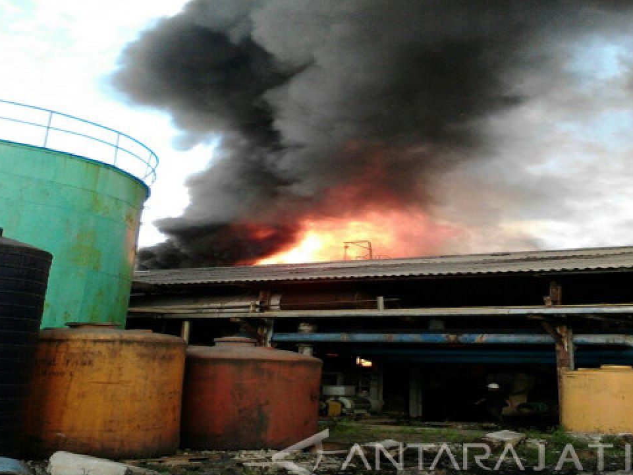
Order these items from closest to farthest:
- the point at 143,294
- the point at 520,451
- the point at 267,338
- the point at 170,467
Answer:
the point at 170,467
the point at 520,451
the point at 267,338
the point at 143,294

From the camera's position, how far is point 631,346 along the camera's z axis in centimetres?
1289

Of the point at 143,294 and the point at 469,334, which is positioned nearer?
the point at 469,334

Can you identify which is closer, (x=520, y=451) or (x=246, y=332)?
(x=520, y=451)

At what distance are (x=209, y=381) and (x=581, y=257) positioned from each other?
36.0 ft

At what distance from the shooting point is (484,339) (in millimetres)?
14000

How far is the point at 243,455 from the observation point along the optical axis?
870cm

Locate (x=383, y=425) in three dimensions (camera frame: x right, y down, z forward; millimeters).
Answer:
(1568, 4392, 14005)

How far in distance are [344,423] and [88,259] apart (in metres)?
7.36

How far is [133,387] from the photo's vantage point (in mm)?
8128

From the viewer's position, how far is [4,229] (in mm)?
13430

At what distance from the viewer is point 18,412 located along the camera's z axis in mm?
7015

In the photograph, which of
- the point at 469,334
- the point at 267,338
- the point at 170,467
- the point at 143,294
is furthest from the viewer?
the point at 143,294

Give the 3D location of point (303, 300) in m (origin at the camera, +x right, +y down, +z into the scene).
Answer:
(-0.38, 1.82, 17.34)

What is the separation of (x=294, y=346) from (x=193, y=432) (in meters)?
9.24

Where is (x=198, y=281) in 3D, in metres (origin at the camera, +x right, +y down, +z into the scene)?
(-3.53, 1.32, 17.82)

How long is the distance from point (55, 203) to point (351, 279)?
7.55 meters

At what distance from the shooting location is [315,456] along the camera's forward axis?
8.56 m

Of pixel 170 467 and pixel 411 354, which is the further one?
pixel 411 354

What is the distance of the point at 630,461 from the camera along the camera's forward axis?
8.61 metres

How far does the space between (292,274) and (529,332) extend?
6766 millimetres

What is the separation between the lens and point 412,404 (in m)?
18.2

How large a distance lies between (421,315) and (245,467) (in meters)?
8.19
